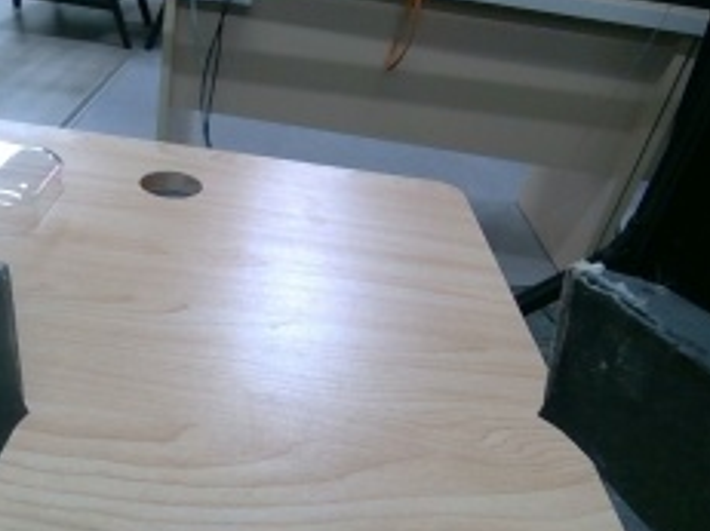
Q1. depth of point (158,222) relative to point (616,449), how much more
(Unit: meters) Just the number.
A1. 0.368

Q2. Point (637,265) and point (628,434): which of them is farther from the lens?
A2. point (637,265)

Q3. So how far away from us is point (625,148) in this picture? (Unit: meters) Just the number.
A3. 1.656

Q4. Say which is nearer to the lens: point (520,250) or point (693,342).
A4. point (693,342)

Q5. I want to know how far point (693,342) is from point (628,434). (Unit: meters) Just the number.
A5. 0.016

Q6. What distance separates point (616,449) from point (158,222)? (Unit: meters) Just the number.
A6. 0.412

